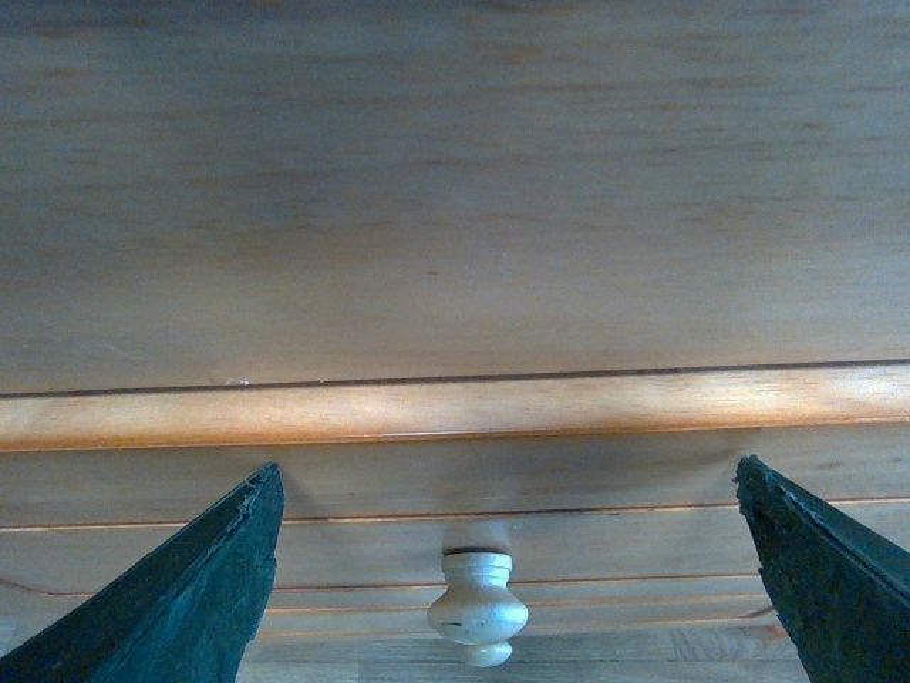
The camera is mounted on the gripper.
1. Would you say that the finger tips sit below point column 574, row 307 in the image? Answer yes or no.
yes
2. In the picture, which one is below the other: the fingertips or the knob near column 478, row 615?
the knob near column 478, row 615
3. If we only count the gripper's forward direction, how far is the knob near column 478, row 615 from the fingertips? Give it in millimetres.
about 8 millimetres
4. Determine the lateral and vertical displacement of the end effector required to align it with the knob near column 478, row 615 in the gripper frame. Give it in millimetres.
3 millimetres left, 51 millimetres down
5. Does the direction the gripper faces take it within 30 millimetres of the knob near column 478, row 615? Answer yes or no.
no
